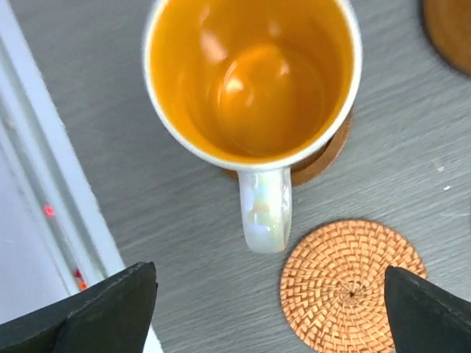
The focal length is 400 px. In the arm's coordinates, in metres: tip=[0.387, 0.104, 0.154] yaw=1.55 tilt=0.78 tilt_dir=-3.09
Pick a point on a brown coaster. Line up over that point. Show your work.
Brown coaster: at (340, 261)
Going straight down, the gripper lands at: (276, 253)
Gap right in the picture ≈ 0.039 m
Gap up in the picture ≈ -0.023 m
Picture right, in the arm's axes = (cos(yaw), sin(yaw)) = (cos(1.55), sin(1.55)) = (0.021, 1.000)
Picture up, in the arm's axes = (-sin(yaw), cos(yaw)) = (-1.000, 0.021)
Move = gap right × picture right + gap up × picture up = 0.039 × (0.021, 1.000) + (-0.023) × (-1.000, 0.021) = (0.024, 0.039) m
New position = tip + move = (0.387, 0.104) + (0.024, 0.039) = (0.411, 0.143) m
Length of the move = √(0.024² + 0.039²) = 0.046 m
Lined up before the move (within 0.02 m)? 0.046 ≥ 0.02, so no
